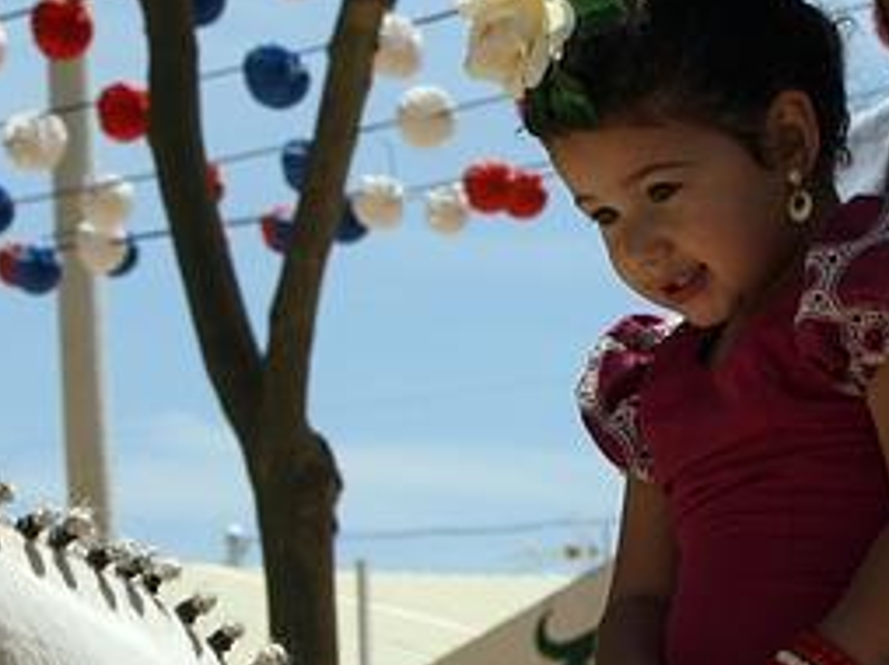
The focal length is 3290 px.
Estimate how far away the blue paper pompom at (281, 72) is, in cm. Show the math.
Endpoints: (241, 75), (311, 76)
Actual span ≈ 26.2 cm
Span in pixels = √((311 - 241)² + (76 - 75)²) = 70 px
Distance from the camera = focal length × actual span / span in pixels = 3290 × 26.2 / 70 = 1231.4 cm
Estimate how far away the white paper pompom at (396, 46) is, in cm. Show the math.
Endpoints: (398, 13), (398, 80)
Actual span ≈ 25.2 cm
Span in pixels = 80 - 13 = 67 px
Distance from the camera = focal length × actual span / span in pixels = 3290 × 25.2 / 67 = 1237.4 cm
